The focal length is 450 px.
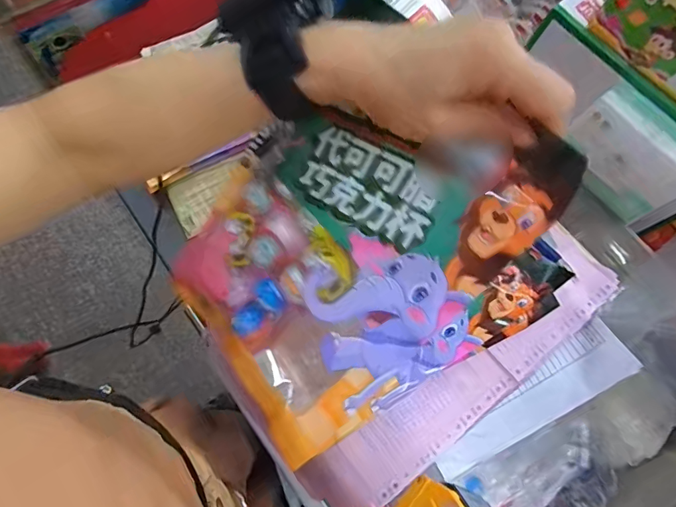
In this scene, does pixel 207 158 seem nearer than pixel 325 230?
No

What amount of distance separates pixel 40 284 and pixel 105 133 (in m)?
1.257

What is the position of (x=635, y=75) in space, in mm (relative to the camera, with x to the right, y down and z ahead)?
(288, -172, 455)

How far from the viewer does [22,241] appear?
4.226 feet

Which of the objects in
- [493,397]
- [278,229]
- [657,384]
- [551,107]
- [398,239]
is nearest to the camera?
[551,107]

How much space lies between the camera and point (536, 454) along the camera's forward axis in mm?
461

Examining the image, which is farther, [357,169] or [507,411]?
[507,411]

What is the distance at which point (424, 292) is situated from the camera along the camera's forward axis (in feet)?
0.874

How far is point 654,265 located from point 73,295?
1351 mm

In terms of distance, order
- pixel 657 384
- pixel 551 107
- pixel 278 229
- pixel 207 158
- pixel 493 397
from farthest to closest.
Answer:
pixel 207 158 > pixel 657 384 > pixel 493 397 > pixel 278 229 > pixel 551 107

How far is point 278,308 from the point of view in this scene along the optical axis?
0.316 m

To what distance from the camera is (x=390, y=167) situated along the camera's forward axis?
273mm

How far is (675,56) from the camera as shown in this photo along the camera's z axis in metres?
0.418

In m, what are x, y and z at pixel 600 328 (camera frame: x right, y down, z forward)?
(0.249, 0.071, 0.444)

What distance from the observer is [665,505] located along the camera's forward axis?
0.413 meters

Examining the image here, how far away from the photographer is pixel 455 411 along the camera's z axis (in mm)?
415

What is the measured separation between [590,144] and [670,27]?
112mm

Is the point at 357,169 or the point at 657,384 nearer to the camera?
the point at 357,169

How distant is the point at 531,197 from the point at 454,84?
0.075 m

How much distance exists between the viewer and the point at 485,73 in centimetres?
21.3

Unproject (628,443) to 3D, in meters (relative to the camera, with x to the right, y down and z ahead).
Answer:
(0.296, 0.194, 0.479)

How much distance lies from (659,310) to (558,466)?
0.191 metres

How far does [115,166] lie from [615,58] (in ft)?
1.545
